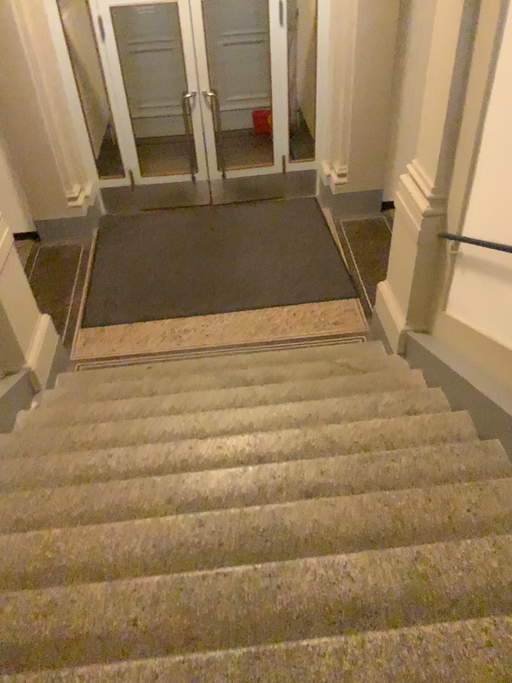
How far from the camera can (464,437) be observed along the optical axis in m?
2.84

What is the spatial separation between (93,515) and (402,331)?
2.55 m

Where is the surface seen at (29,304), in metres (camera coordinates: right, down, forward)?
(-1.54, -0.21, 3.91)

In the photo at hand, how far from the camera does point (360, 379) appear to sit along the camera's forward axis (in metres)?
3.76

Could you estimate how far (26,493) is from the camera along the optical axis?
269 centimetres

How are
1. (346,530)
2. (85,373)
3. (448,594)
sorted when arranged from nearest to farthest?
(448,594) < (346,530) < (85,373)

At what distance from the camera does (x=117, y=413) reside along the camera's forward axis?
353 cm

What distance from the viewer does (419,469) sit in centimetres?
259

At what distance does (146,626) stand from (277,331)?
3.22m

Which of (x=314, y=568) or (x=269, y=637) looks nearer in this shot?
(x=269, y=637)

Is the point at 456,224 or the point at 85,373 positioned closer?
the point at 456,224

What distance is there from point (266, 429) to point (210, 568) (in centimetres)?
116

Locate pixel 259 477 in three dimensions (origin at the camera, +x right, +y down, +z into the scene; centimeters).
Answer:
(2, 67, 266)

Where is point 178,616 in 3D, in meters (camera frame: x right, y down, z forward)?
(-0.25, 0.92, 1.86)

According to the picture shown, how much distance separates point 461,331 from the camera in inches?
132

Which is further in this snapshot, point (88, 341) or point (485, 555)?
point (88, 341)

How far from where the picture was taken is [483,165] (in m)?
2.97

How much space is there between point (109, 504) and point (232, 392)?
4.45ft

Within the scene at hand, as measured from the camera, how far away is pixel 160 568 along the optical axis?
2.12 m

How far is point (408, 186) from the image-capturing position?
3.60 metres

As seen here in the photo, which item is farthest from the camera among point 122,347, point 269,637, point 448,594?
point 122,347

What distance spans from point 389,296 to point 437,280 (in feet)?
2.44

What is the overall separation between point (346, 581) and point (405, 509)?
0.51 meters
